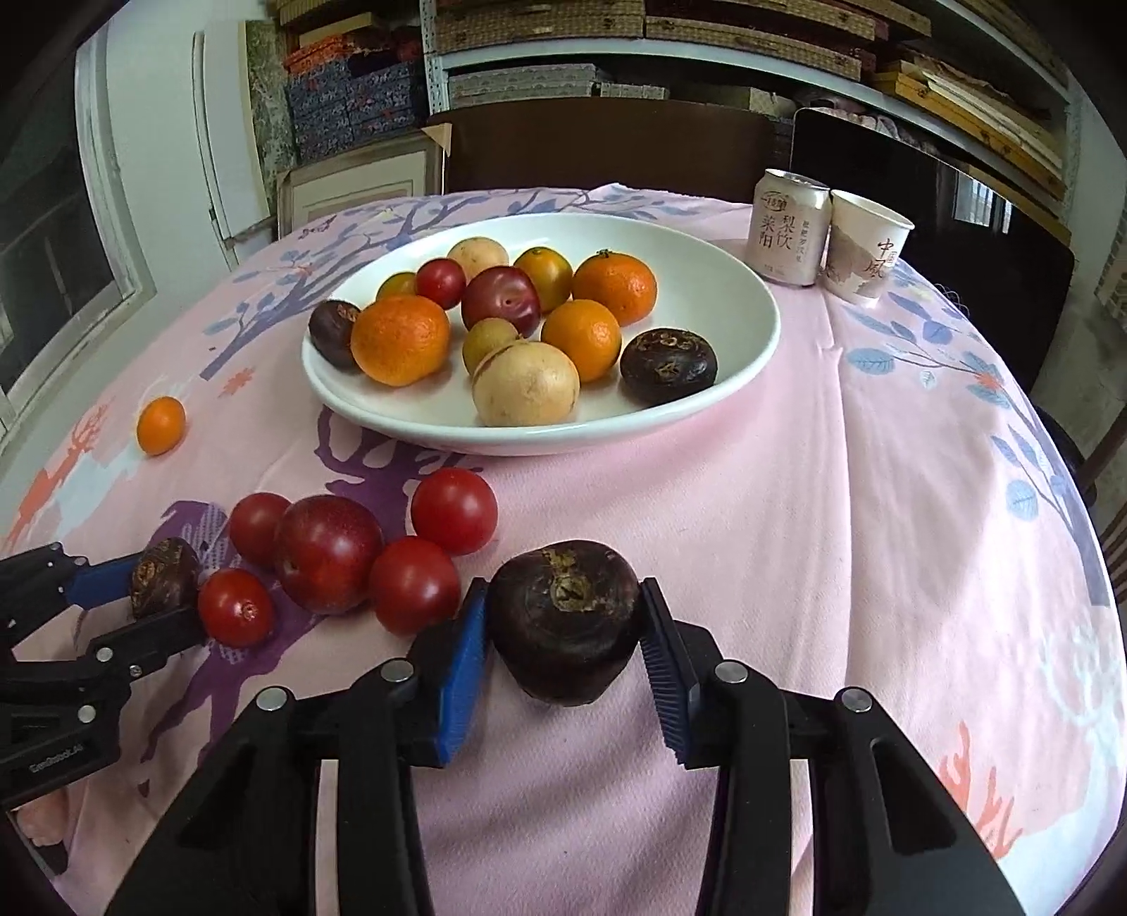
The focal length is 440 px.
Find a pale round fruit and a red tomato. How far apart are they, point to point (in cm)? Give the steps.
Pale round fruit: pixel (526, 382), depth ≈ 15.1 cm
Red tomato: pixel (413, 583), depth ≈ 11.5 cm
Gap across the image ≈ 7.0 cm
Depth gap = 15.1 - 11.5 = 3.6 cm
Distance = √(gap across the image² + depth gap²) = √(7.0² + 3.6²) = 7.9 cm
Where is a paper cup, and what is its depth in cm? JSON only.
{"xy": [866, 233], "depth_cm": 22.5}
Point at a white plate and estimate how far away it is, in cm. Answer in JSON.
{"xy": [710, 294], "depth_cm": 23.7}
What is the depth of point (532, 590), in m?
0.11
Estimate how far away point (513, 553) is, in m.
0.15
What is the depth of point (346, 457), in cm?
17.9
